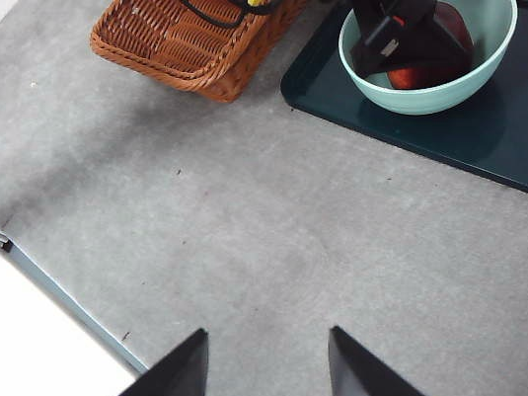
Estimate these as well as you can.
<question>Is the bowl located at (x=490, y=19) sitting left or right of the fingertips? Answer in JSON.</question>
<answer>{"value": "right"}</answer>
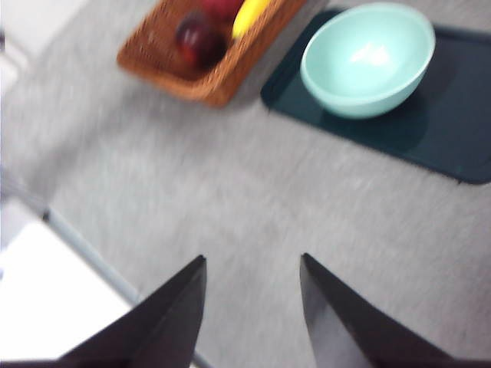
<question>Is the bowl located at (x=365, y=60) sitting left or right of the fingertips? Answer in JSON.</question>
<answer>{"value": "right"}</answer>
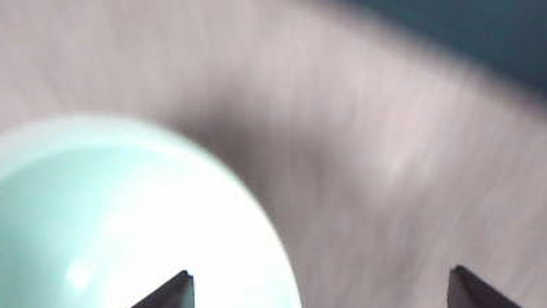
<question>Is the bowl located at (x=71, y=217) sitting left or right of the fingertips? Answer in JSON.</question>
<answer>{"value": "left"}</answer>
